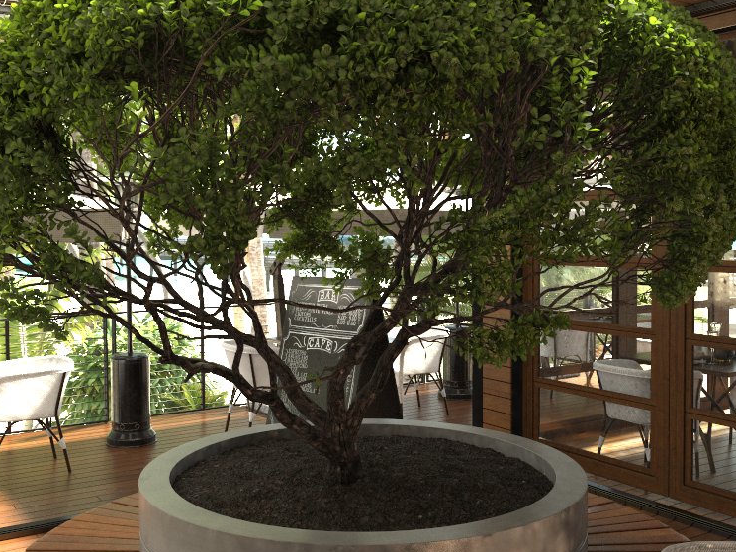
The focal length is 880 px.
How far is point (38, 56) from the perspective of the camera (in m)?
2.09

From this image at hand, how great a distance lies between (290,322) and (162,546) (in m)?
3.39

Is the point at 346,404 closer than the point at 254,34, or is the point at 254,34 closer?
the point at 254,34

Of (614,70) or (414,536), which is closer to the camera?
(614,70)

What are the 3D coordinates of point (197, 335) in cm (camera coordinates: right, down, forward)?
(-606, 212, 3103)

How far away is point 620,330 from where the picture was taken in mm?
5835

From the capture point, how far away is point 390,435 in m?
3.91

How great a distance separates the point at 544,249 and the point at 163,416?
6.57 meters

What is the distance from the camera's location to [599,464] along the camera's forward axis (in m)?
6.00

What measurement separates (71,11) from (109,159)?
1728 mm

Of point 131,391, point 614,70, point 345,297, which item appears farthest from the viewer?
point 131,391

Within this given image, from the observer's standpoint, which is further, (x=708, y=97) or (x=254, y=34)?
(x=708, y=97)

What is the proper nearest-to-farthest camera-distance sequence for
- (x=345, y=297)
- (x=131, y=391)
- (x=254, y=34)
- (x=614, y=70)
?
(x=254, y=34)
(x=614, y=70)
(x=345, y=297)
(x=131, y=391)

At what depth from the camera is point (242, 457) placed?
347cm

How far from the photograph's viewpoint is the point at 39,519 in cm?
522

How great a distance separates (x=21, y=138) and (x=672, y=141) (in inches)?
61.6

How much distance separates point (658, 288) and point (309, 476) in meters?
1.37

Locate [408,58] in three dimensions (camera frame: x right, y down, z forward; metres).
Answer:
(0.08, -0.45, 1.80)

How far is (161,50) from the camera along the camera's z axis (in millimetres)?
2095

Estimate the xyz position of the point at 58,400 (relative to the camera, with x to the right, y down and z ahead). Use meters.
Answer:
(-2.19, 0.88, 6.16)

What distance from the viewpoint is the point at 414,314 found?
2.01m

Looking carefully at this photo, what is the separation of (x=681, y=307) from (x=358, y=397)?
9.97ft

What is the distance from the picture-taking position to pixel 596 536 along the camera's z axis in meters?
3.47
